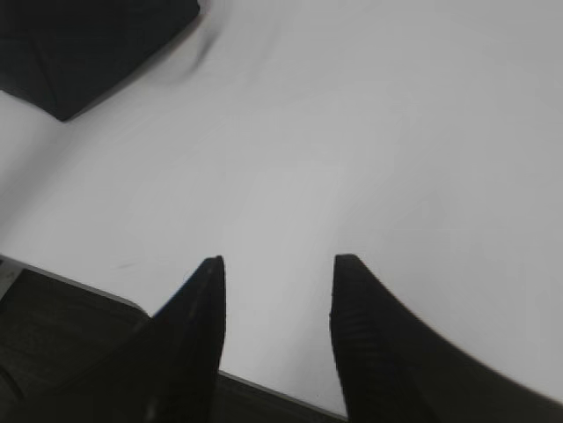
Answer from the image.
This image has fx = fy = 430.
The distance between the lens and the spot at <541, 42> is 50.9 centimetres.
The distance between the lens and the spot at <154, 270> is 35.5 centimetres.
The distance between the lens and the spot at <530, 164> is 40.9 centimetres.
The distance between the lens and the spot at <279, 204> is 38.9 centimetres.
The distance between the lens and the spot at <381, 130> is 43.7 centimetres.
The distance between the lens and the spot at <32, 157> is 42.4 centimetres.
